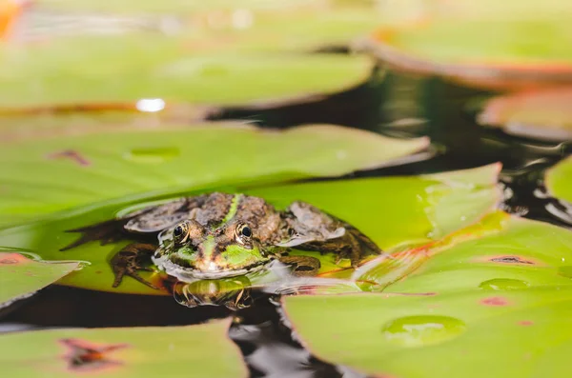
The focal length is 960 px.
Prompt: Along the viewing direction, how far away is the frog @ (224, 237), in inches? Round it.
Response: 10 in

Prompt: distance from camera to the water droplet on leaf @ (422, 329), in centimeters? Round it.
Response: 21 cm

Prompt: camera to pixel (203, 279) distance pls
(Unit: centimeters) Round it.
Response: 25 cm

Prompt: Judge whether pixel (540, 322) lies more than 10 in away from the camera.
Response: no

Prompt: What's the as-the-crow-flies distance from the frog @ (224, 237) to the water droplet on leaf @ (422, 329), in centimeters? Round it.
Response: 7 cm

